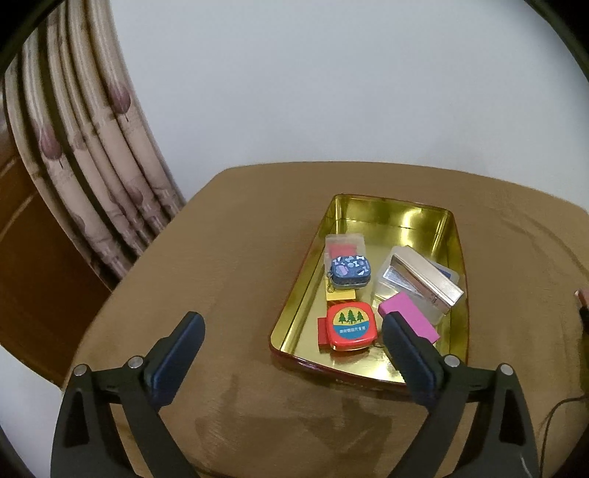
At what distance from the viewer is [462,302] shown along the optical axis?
178 millimetres

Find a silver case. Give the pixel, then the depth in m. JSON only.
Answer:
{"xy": [423, 275], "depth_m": 0.190}

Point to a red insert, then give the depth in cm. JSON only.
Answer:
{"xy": [344, 246], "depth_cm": 27.5}

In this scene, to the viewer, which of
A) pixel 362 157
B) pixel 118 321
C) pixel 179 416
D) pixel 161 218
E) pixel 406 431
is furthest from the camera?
pixel 161 218

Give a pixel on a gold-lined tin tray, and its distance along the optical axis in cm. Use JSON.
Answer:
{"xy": [386, 217], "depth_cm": 32.2}

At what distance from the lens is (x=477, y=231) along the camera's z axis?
0.30 m

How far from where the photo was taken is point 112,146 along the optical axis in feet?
1.65

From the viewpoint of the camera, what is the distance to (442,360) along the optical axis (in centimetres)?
6.3

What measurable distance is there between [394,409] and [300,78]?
583 mm

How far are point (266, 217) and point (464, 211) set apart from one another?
376mm

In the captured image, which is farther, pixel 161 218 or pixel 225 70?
pixel 161 218

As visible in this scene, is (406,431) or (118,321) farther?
(118,321)

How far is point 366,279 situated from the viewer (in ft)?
0.67

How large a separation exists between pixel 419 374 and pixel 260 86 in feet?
1.91

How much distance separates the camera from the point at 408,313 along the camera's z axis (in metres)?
0.18

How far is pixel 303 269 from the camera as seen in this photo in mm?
230

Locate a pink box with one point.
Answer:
(409, 318)

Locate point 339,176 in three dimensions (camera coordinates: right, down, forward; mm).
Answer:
(96, -156, 477)

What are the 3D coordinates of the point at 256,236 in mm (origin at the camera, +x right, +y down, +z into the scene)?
(-65, -20, 376)

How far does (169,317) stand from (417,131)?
1.945 ft

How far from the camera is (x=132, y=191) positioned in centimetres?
62.1

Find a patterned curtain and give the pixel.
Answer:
[92, 146]
